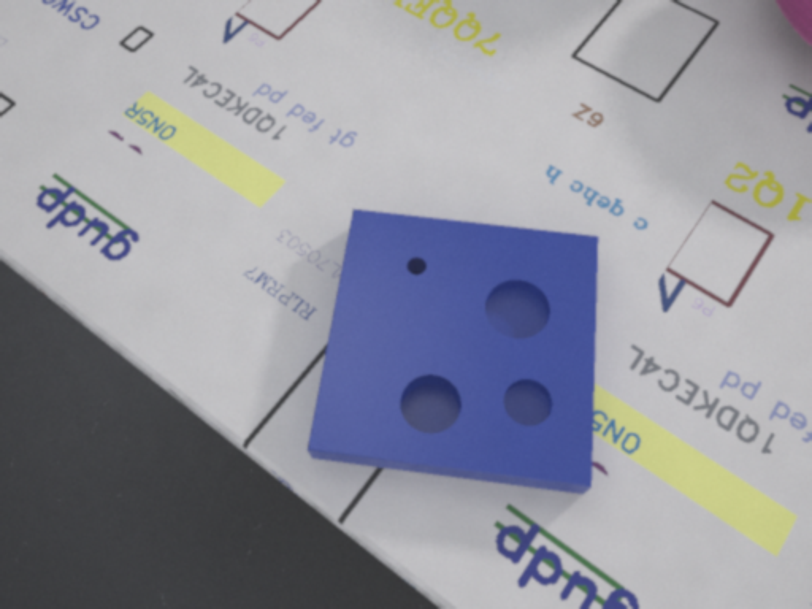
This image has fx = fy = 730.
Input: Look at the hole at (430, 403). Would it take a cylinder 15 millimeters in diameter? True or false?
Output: true
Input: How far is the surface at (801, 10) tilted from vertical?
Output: 8 deg
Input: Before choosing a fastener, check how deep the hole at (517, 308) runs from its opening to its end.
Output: 7 millimeters
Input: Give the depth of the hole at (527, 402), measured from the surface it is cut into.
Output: 7 millimeters
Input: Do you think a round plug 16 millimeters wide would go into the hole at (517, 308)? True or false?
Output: true
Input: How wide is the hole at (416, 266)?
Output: 8 millimeters
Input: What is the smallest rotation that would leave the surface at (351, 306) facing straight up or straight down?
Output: 0 deg
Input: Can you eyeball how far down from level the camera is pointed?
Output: 65 deg
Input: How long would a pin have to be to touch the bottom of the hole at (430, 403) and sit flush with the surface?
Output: 12 millimeters
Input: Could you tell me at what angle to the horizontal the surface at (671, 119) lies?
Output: 0 deg
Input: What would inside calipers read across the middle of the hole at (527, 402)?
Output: 18 millimeters
